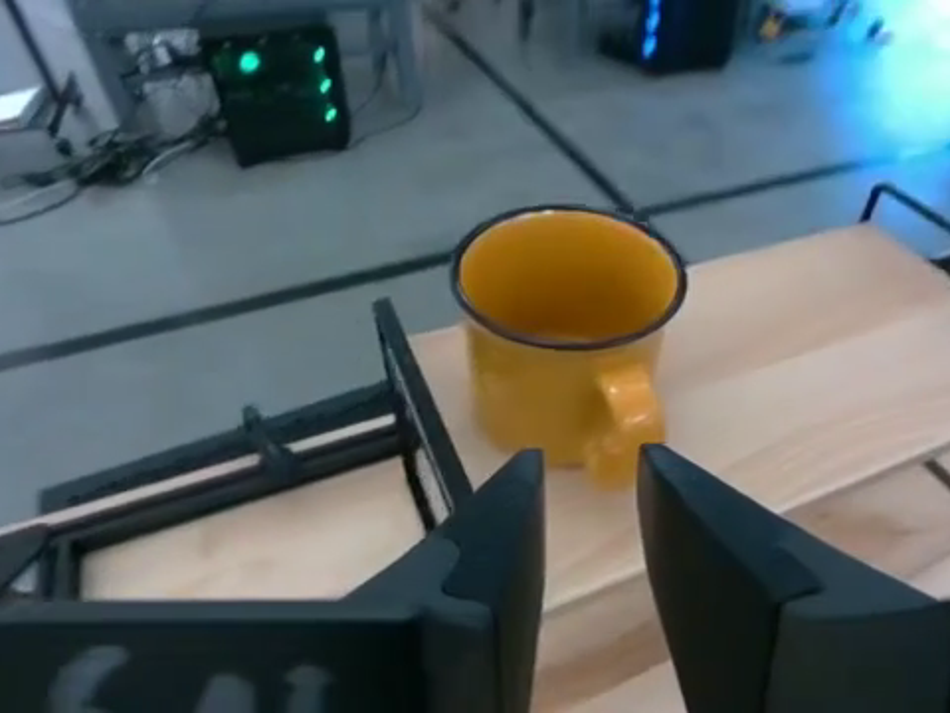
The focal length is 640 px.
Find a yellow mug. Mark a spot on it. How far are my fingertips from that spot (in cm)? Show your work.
Where the fingertips would meet: at (588, 475), depth ≈ 11.0 cm
Yellow mug: at (569, 276), depth ≈ 34.2 cm
Ahead = object depth − fingertip depth = 34.2 − 11.0 = 23.2 cm
Right of the fingertips ≈ 1.1 cm
Down from the fingertips ≈ -6.5 cm
Straight-line distance = √(ahead² + right² + down²) = √(23.2² + 1.1² + (-6.5)²) = 24.1 cm
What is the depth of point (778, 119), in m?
2.934
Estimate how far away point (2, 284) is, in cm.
200.9
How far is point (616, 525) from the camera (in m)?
0.313
